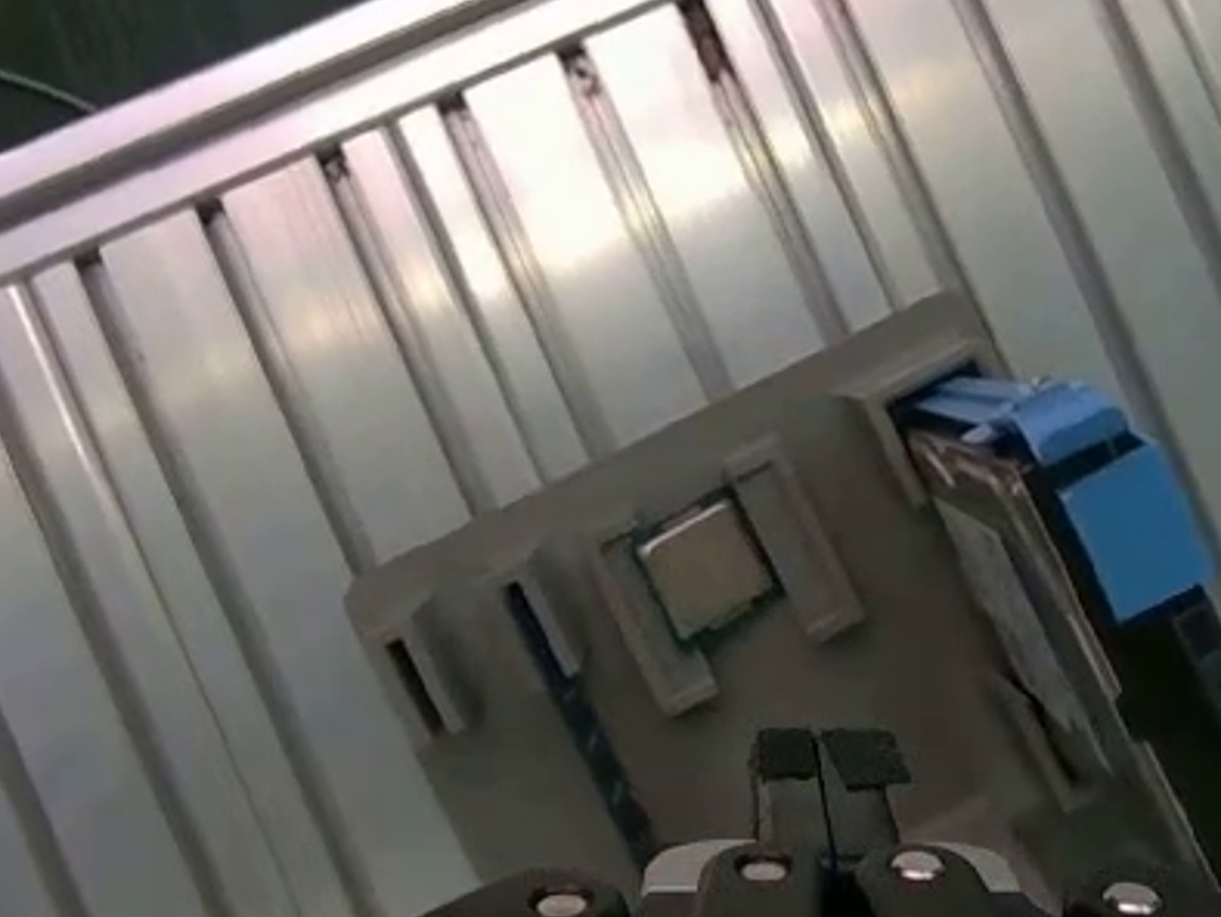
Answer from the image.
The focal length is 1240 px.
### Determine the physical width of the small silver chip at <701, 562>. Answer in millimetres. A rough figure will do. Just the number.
31

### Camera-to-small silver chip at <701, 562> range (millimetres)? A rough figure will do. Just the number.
357

